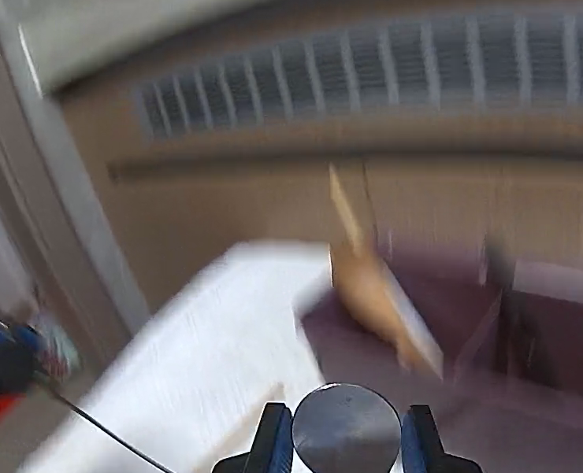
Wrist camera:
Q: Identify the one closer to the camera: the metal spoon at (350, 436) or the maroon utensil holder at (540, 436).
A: The metal spoon, by the look of it.
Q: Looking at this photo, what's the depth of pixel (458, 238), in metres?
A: I'd say 0.436 m.
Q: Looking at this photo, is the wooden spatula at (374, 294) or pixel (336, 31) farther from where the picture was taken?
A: It would be pixel (336, 31).
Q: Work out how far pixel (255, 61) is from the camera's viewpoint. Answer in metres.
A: 0.462 m, roughly.
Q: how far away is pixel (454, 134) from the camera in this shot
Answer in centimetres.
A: 38.8 cm from the camera.
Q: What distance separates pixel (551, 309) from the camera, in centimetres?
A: Approximately 22.5 cm.
